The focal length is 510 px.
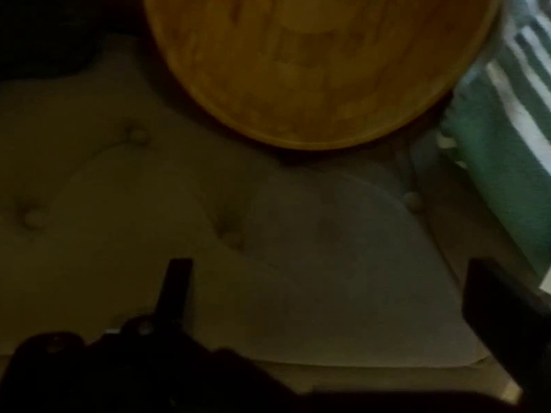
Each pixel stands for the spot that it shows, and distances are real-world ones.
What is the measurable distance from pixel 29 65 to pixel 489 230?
41.4cm

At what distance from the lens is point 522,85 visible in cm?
35.8

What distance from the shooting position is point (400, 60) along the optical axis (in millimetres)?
485

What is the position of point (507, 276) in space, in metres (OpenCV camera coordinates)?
(0.064, 0.020, 0.146)

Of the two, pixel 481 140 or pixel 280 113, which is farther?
pixel 280 113

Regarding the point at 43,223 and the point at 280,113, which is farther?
the point at 280,113

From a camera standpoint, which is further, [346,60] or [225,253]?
[346,60]

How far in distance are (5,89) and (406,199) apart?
37.0 cm

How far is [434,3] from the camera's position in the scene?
460 mm

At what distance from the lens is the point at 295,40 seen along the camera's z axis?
51.6 centimetres

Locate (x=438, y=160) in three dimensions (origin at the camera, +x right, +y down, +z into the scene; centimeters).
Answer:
(13.9, -4.0, 44.6)

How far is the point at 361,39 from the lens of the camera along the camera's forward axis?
0.51 metres

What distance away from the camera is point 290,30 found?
515mm

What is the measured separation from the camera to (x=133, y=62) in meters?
0.49

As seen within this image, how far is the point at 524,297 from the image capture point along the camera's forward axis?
0.439 feet

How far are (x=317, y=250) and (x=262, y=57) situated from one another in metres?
0.21

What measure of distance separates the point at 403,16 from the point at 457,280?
24.7 centimetres

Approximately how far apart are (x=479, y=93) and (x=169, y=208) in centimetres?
25.7

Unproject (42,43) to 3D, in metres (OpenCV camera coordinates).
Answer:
(-0.202, -0.142, 0.427)

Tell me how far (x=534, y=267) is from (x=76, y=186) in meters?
0.37

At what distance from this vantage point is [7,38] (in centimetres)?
40.9
